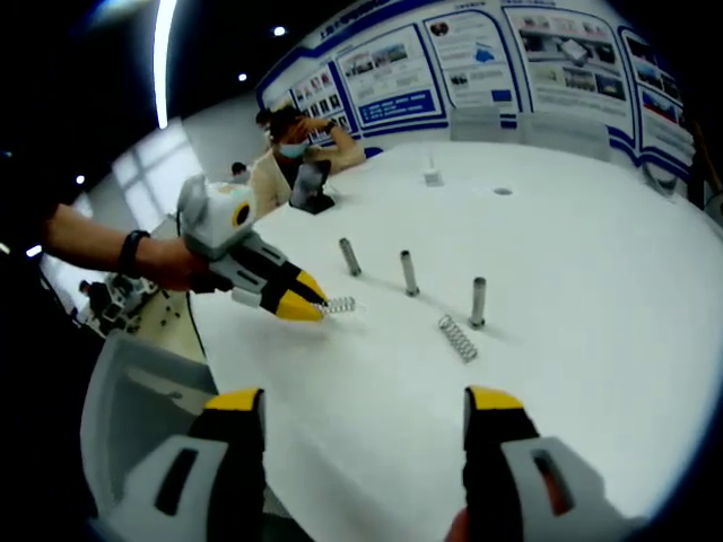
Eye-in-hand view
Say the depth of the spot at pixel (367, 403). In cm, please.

about 18.9 cm

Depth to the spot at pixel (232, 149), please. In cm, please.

about 343.9 cm

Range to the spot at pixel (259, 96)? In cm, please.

about 317.5 cm

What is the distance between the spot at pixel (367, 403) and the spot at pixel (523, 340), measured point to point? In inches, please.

about 6.2 in

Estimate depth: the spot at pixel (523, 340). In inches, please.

about 7.2 in

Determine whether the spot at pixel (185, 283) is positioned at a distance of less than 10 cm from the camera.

no

